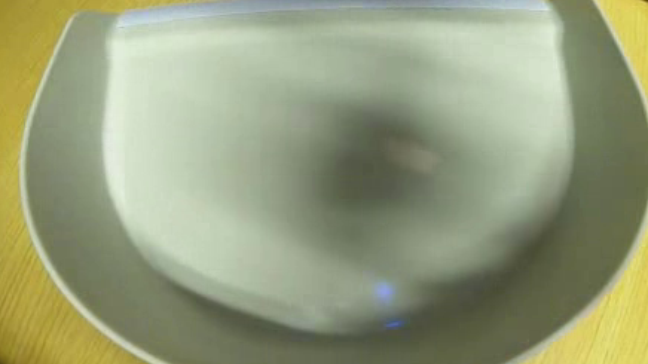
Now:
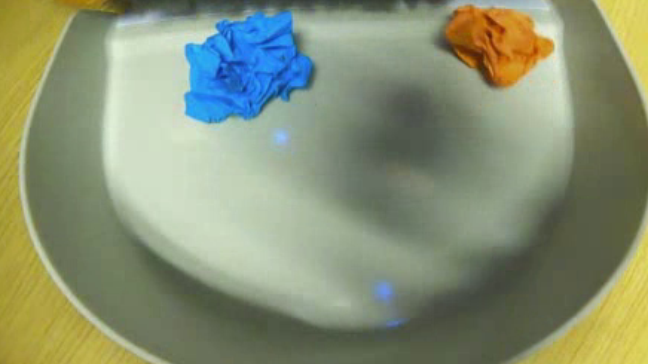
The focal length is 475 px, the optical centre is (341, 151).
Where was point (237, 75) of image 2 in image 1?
moved
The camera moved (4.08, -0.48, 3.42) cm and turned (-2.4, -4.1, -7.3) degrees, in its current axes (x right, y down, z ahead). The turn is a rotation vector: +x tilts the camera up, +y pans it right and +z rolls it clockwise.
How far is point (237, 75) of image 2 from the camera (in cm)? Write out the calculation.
In image 1: it moved, so can't triangulate
Estimated depth ≈ 17.0 cm
